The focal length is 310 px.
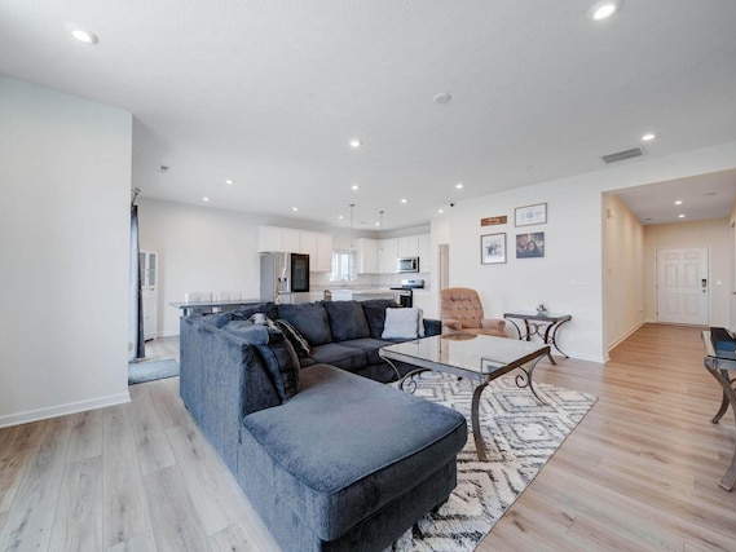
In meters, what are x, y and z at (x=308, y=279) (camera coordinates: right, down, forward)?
(-1.43, 0.09, 7.07)

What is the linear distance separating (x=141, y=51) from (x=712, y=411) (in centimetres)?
525

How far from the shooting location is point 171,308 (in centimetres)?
576

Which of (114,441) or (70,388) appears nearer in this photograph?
(114,441)

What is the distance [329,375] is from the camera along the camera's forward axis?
2.12 m

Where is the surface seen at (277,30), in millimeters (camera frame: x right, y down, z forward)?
(-561, -1495, 1832)

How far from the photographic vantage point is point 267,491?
4.32ft

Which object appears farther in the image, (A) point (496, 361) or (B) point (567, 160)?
(B) point (567, 160)

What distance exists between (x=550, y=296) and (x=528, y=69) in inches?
139

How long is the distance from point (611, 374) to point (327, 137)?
4311 millimetres

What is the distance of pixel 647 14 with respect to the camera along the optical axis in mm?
1836

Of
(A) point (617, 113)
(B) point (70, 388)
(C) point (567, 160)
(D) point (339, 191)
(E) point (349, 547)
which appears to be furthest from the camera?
(D) point (339, 191)

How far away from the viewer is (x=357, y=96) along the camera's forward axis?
2.53 m

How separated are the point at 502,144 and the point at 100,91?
3.84 meters

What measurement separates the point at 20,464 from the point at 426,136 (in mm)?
4087

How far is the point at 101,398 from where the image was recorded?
2554 mm

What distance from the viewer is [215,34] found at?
184 centimetres

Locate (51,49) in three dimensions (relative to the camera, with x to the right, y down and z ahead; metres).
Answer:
(-2.14, -1.52, 1.93)

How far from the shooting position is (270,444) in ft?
4.25

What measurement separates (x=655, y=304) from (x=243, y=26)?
10160 mm

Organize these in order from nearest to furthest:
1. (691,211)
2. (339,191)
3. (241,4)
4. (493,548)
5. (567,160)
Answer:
(493,548)
(241,4)
(567,160)
(339,191)
(691,211)

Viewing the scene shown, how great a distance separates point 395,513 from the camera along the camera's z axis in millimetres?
1256

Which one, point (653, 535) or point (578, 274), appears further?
point (578, 274)
